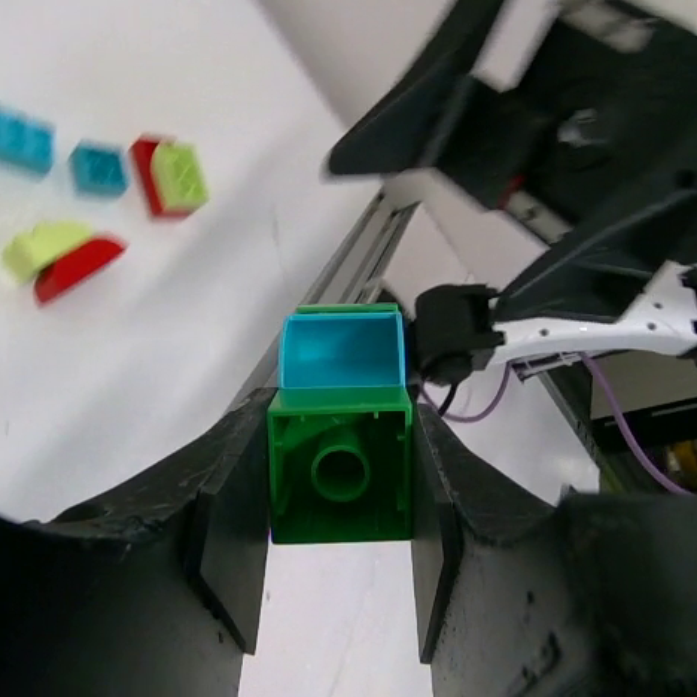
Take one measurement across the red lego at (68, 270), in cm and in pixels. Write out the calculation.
True size ≈ 6.4 cm
Opposite edges: (34, 293), (117, 240)
Apparent size = √((117 - 34)² + (293 - 240)²) = 98 px
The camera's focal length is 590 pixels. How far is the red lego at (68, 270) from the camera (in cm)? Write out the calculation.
Depth = focal length × true size / apparent size = 590 × 6.4 / 98 = 38.5 cm
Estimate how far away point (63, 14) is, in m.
0.47
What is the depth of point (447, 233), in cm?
84.5
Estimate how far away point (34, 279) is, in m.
0.39
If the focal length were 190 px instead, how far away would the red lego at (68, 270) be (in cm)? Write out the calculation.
Depth = focal length × true size / apparent size = 190 × 6.4 / 98 = 12.4 cm
